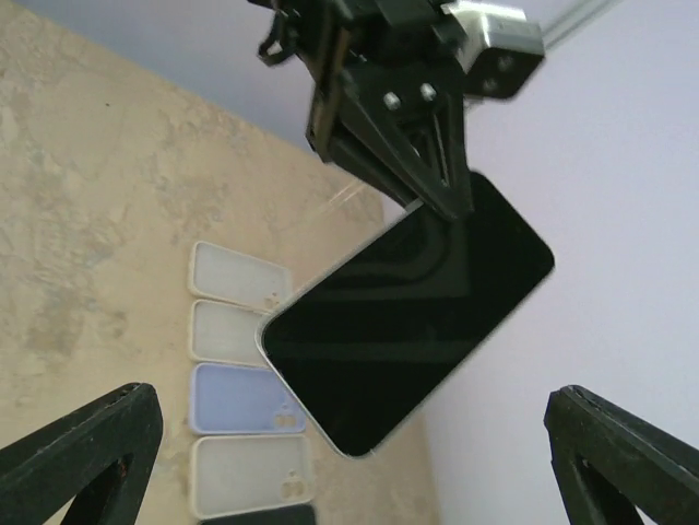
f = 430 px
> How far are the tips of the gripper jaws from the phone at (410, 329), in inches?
3.8 inches, roughly.
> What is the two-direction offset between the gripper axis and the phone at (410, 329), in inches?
The gripper should go 1.0 inches right and 1.5 inches down.
